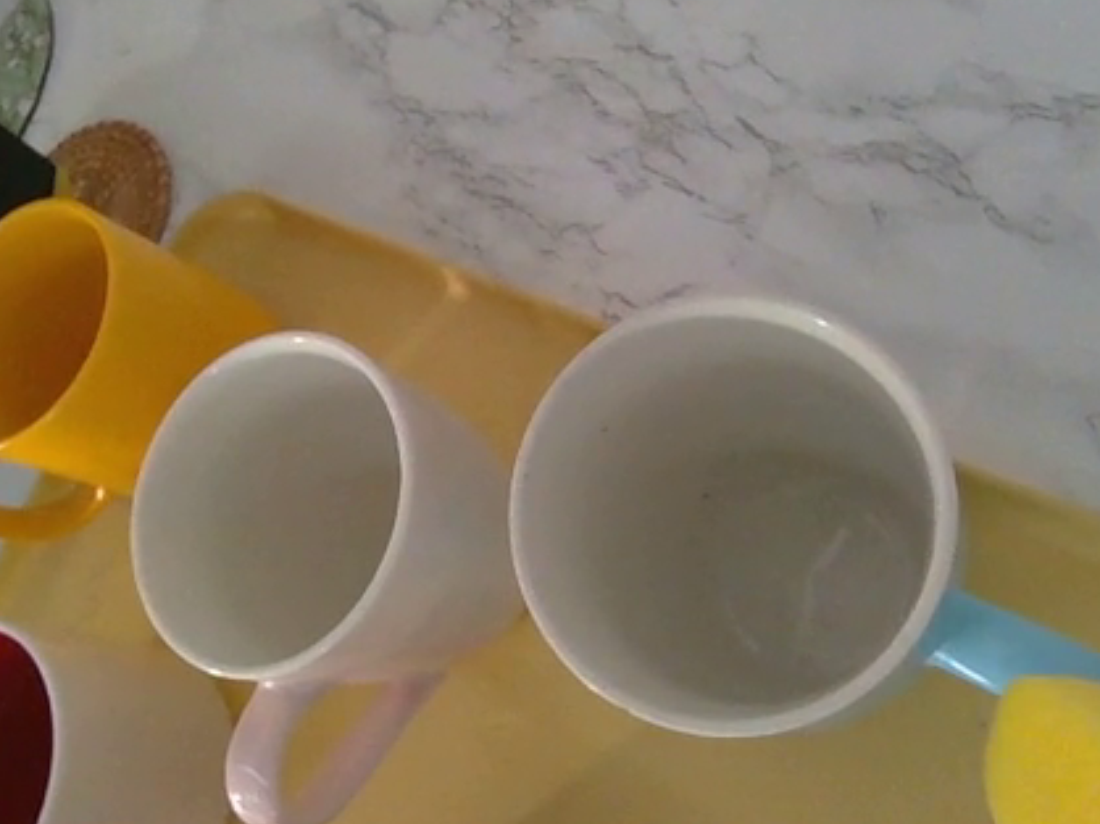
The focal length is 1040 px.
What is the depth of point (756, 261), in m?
0.318
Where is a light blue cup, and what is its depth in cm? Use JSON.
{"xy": [738, 525], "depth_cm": 28.1}
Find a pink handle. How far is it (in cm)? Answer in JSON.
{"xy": [269, 722], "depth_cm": 23.6}
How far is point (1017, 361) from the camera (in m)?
0.274
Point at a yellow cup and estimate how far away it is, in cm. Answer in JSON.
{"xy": [69, 327], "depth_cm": 35.7}
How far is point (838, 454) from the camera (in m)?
0.256
